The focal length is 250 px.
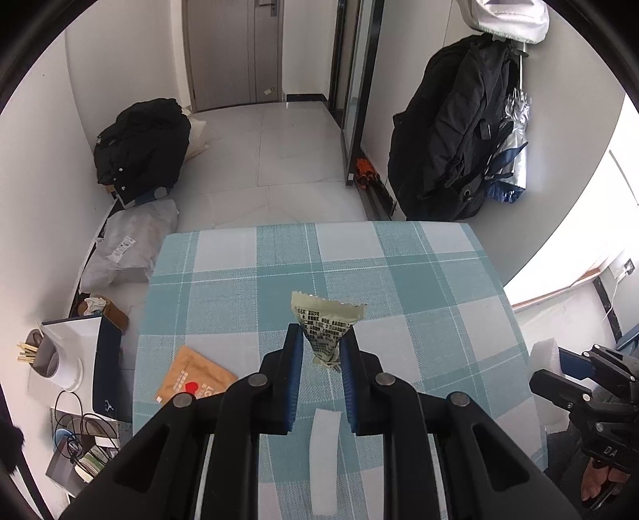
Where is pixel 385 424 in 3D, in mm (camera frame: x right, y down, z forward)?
(21, 48, 65)

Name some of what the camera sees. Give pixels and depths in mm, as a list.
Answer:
- brown paper packet (196, 378): 188 mm
- grey bag (128, 248): 635 mm
- white strip (326, 460): 157 mm
- greenish snack wrapper (326, 324): 113 mm
- black jacket (144, 140): 640 mm

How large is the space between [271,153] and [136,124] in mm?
763

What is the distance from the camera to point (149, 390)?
0.576ft

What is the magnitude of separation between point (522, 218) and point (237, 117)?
1982 mm

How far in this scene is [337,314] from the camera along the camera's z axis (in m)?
0.115

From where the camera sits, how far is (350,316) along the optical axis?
0.373 feet

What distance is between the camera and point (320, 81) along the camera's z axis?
175.4cm

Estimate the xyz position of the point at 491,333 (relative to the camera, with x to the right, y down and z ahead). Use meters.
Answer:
(0.205, 0.071, 0.233)

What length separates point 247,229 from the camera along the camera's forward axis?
29.4 cm

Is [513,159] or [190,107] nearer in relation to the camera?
[513,159]

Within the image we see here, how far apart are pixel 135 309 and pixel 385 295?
80.1 cm

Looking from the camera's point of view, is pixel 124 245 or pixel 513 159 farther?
pixel 124 245

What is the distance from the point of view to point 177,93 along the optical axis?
1.473 m

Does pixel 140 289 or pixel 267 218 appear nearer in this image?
pixel 140 289

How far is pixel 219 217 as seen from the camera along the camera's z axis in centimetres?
92.0

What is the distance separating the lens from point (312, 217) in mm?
945

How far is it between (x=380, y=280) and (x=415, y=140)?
0.381 meters
